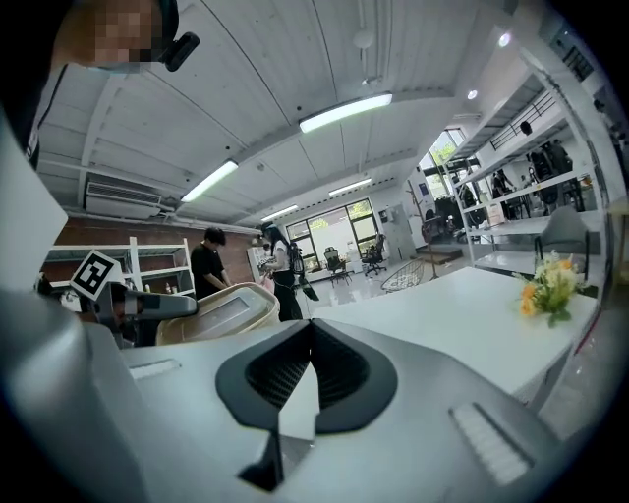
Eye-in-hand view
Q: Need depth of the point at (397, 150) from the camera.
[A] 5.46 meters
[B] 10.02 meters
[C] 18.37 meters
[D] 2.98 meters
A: [D] 2.98 meters
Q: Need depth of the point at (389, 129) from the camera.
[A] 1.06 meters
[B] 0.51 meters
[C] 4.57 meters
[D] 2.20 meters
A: [D] 2.20 meters
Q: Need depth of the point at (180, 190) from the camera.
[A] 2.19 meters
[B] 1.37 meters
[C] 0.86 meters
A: [A] 2.19 meters
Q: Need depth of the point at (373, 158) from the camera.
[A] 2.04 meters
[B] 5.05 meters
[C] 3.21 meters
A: [C] 3.21 meters
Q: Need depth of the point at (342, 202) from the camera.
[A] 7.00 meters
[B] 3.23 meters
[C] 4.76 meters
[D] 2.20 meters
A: [C] 4.76 meters
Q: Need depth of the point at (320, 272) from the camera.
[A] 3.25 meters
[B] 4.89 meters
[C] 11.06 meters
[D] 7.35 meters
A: [B] 4.89 meters
